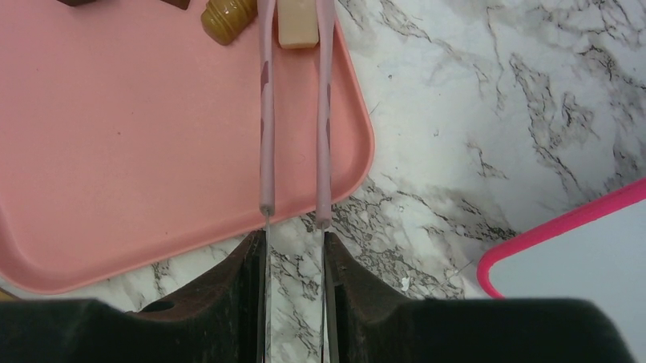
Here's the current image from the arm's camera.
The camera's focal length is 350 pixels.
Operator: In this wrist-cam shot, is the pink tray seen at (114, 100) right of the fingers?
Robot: nope
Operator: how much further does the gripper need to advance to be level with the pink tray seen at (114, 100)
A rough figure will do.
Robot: roughly 0.08 meters
